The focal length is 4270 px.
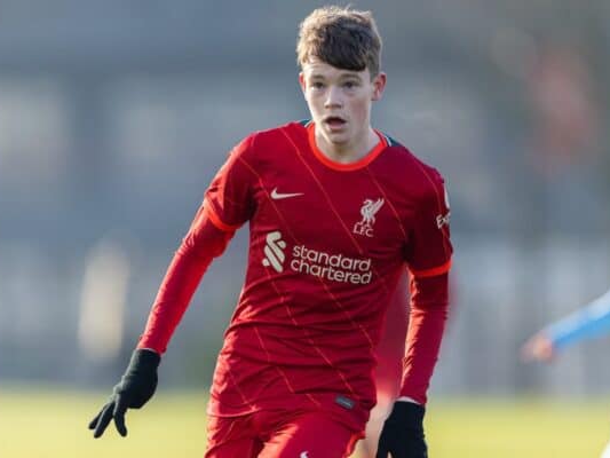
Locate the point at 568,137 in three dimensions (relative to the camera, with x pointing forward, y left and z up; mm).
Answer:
(77433, -4775, 1651)

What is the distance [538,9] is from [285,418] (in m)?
58.1

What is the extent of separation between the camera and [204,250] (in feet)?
49.0

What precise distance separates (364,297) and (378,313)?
0.13 m

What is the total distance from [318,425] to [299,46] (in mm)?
1408

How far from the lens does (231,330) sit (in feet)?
48.1

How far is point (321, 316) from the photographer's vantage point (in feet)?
47.0

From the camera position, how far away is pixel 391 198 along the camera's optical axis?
568 inches

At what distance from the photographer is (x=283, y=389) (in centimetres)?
1423

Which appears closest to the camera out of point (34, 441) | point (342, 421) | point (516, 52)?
point (342, 421)

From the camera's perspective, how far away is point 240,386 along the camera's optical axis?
47.2ft

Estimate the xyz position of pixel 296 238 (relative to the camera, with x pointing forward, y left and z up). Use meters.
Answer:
(14.45, 0.03, -0.03)

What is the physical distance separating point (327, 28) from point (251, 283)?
3.14ft

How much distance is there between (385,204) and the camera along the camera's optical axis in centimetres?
1442

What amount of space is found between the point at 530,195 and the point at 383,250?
60362mm

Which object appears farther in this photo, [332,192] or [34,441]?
[34,441]

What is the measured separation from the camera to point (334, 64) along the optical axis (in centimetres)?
1417

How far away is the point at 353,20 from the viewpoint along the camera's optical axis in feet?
47.2

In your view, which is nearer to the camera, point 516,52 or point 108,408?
point 108,408

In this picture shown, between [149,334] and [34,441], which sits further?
[34,441]

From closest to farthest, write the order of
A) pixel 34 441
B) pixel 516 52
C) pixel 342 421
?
pixel 342 421
pixel 34 441
pixel 516 52

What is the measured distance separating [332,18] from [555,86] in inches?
2386

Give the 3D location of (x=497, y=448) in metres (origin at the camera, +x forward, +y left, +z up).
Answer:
(36.94, -1.66, -1.90)
